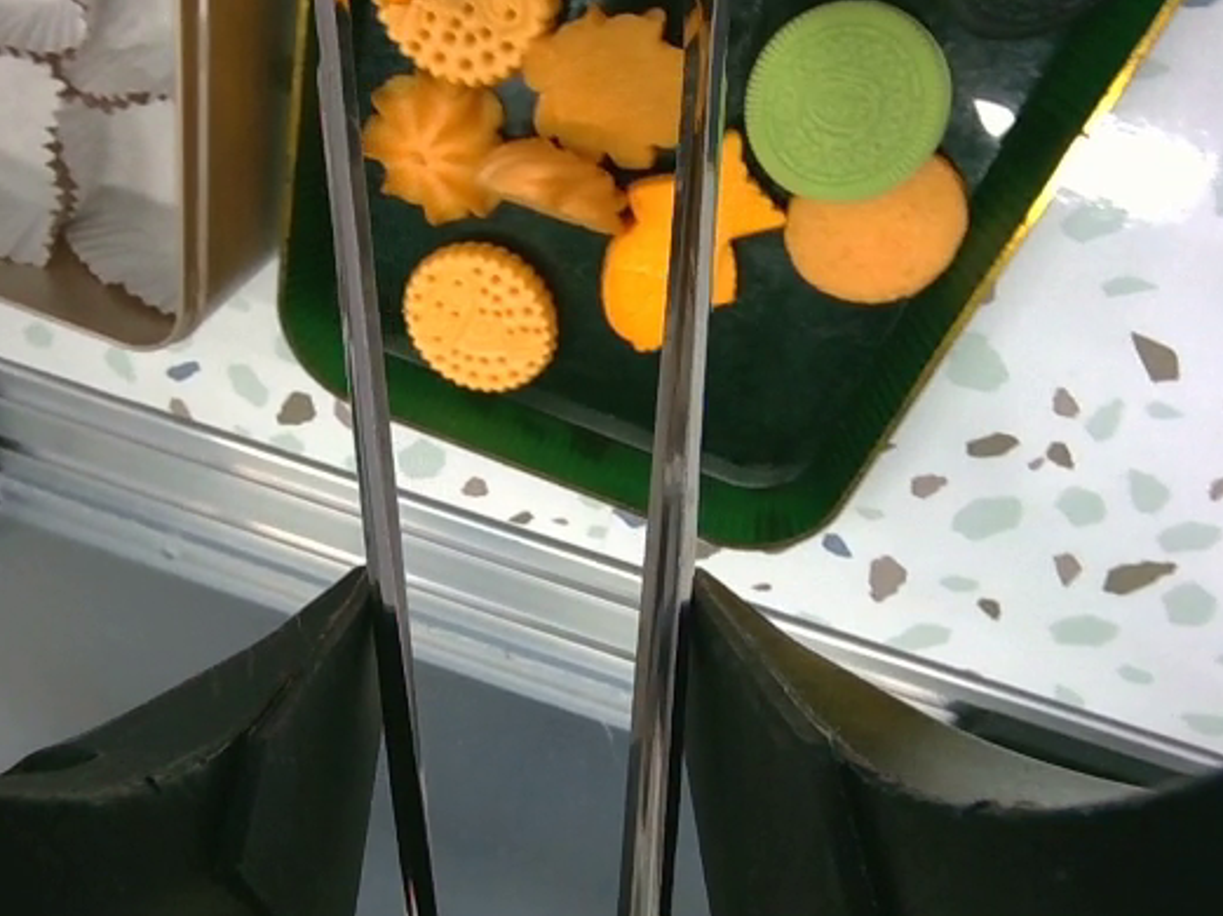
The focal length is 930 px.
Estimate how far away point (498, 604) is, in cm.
37.1
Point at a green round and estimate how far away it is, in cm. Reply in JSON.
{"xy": [853, 88], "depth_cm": 20.8}
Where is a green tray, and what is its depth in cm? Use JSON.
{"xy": [815, 374], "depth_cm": 27.0}
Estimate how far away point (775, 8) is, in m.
0.213
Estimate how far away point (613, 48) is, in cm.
21.0
